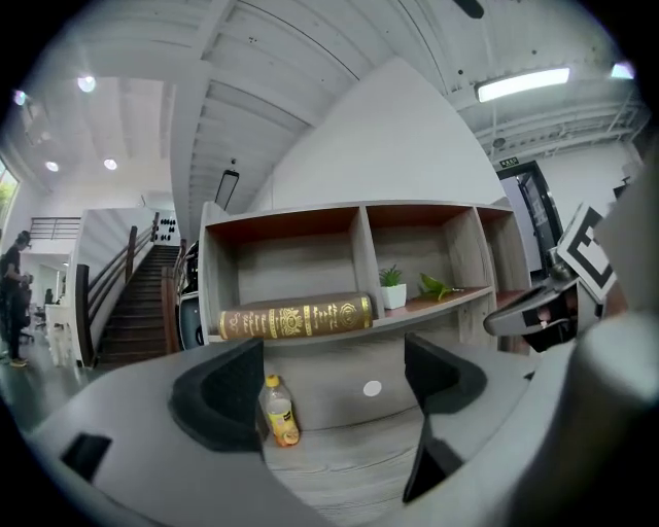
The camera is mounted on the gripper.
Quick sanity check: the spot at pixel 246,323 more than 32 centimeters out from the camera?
no

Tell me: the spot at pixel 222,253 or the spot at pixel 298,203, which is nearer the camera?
spot at pixel 222,253

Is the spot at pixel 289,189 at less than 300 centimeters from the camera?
yes

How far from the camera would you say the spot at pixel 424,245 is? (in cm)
41

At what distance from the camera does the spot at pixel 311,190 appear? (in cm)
132

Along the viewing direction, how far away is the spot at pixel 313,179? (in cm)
131

